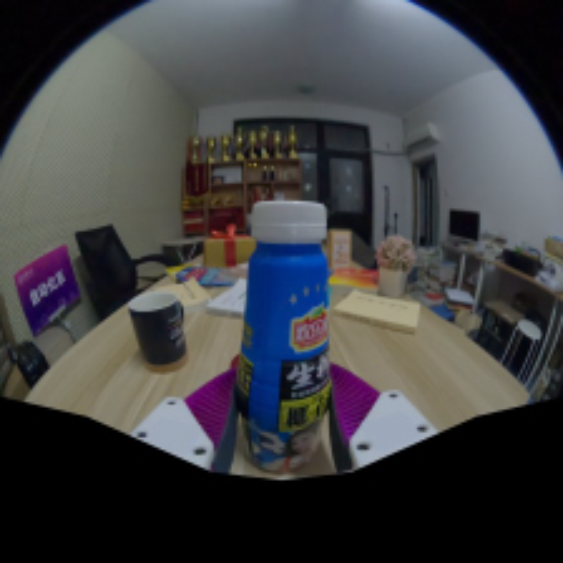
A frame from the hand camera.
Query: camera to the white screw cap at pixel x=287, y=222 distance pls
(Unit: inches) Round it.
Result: about 4 in
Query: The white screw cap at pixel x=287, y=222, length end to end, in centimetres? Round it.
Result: about 3 cm
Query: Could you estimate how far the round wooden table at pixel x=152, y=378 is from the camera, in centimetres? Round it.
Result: about 25 cm
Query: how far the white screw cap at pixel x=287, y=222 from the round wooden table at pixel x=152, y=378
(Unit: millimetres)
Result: about 295 mm
